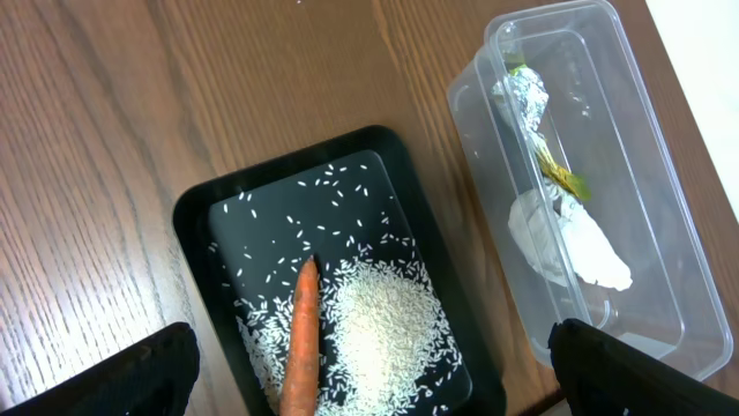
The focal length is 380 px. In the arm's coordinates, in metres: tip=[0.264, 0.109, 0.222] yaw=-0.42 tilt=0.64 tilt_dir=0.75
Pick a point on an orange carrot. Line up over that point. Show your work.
Orange carrot: pixel (301, 377)
Going straight down, the gripper lands at: (293, 280)
Offset right in the picture ≈ 0.007 m
Offset up in the picture ≈ -0.074 m
Picture right, in the arm's axes = (cos(yaw), sin(yaw)) = (cos(-0.42), sin(-0.42)) = (0.913, -0.408)
Picture up, in the arm's axes = (-sin(yaw), cos(yaw)) = (0.408, 0.913)
Move = offset right · picture right + offset up · picture up = 0.007 · (0.913, -0.408) + (-0.074) · (0.408, 0.913) = (-0.024, -0.070) m
New position = tip + move = (0.264, 0.109) + (-0.024, -0.070) = (0.240, 0.039) m
Distance to move = √((-0.024)² + (-0.070)²) = 0.074 m
Already lined up (within 0.02 m)? 0.074 ≥ 0.02, so no
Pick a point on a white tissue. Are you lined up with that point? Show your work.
White tissue: pixel (598, 266)
Going straight down, the gripper lands at: (293, 280)
Offset right in the picture ≈ 0.279 m
Offset up in the picture ≈ 0.013 m
Picture right, in the arm's axes = (cos(yaw), sin(yaw)) = (cos(-0.42), sin(-0.42)) = (0.913, -0.408)
Picture up, in the arm's axes = (-sin(yaw), cos(yaw)) = (0.408, 0.913)
Move = offset right · picture right + offset up · picture up = 0.279 · (0.913, -0.408) + 0.013 · (0.408, 0.913) = (0.260, -0.102) m
New position = tip + move = (0.264, 0.109) + (0.260, -0.102) = (0.524, 0.007) m
Distance to move = √(0.260² + (-0.102)²) = 0.279 m
Lined up (within 0.02 m)? 0.279 ≥ 0.02, so no
